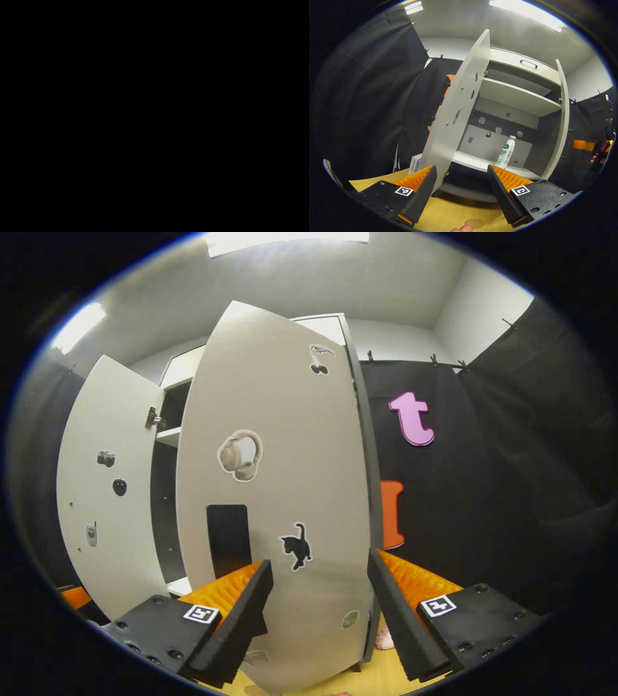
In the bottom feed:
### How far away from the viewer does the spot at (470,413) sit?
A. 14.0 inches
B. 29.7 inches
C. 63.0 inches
B.

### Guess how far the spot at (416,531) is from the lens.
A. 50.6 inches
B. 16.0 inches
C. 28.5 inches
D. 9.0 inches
C.

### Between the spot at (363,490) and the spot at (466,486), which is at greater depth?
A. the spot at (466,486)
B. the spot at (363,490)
A.

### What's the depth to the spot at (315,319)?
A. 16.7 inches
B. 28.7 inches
A.

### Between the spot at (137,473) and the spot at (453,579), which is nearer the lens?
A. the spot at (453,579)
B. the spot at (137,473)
B.

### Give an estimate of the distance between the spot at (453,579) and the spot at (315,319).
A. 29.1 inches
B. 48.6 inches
B.

